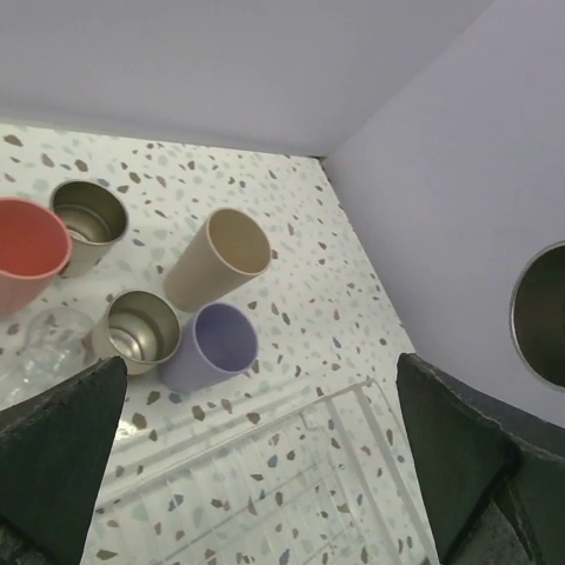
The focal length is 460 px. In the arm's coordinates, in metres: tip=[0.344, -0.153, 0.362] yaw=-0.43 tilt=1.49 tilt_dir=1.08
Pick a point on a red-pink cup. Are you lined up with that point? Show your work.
Red-pink cup: pixel (17, 241)
Where the gripper would land if lowered vertically: (16, 515)
Error right in the picture ≈ -0.079 m
Error up in the picture ≈ 0.215 m
Picture right, in the arm's axes = (cos(yaw), sin(yaw)) = (cos(-0.43), sin(-0.43)) = (0.909, -0.417)
Picture up, in the arm's axes = (-sin(yaw), cos(yaw)) = (0.417, 0.909)
Move = error right × picture right + error up × picture up = -0.079 × (0.909, -0.417) + 0.215 × (0.417, 0.909) = (0.018, 0.228) m
Goal = tip + move = (0.344, -0.153) + (0.018, 0.228) = (0.362, 0.075) m
Length of the move = √(0.018² + 0.228²) = 0.229 m
Lined up (within 0.02 m)? 0.229 ≥ 0.02, so no
